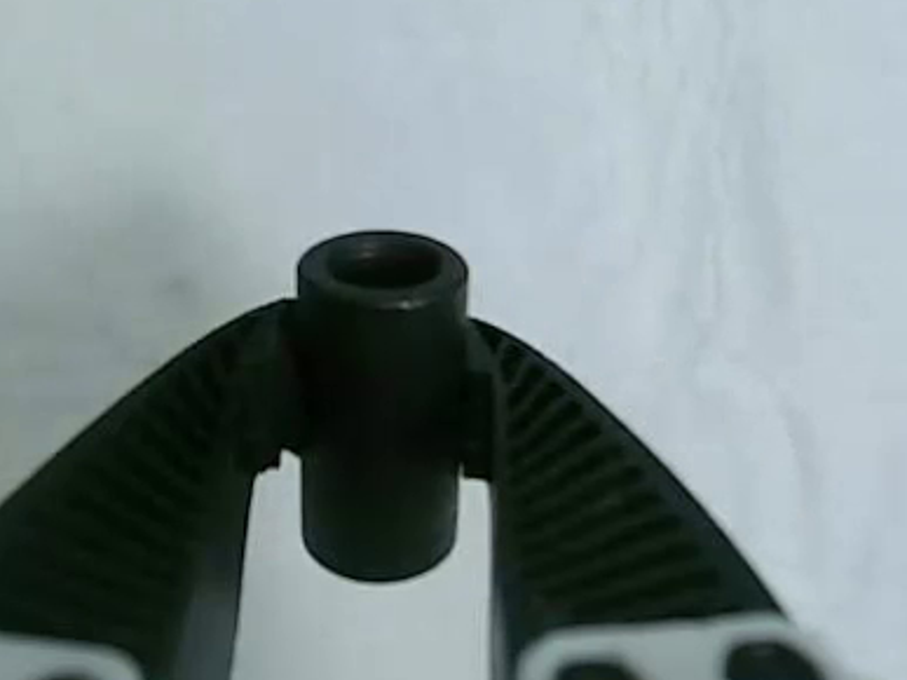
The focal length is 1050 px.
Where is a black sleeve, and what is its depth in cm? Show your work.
Pixel: (380, 434)
Opposite edges: (384, 232), (398, 579)
Span in the image = √((398 − 384)² + (579 − 232)²) = 347 px
True span ≈ 4.3 cm
Distance from the camera = focal length × true span / span in the image = 1050 × 4.3 / 347 = 13.0 cm
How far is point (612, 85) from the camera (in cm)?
19.6
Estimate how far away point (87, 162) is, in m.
0.19
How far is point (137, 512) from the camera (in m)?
0.10
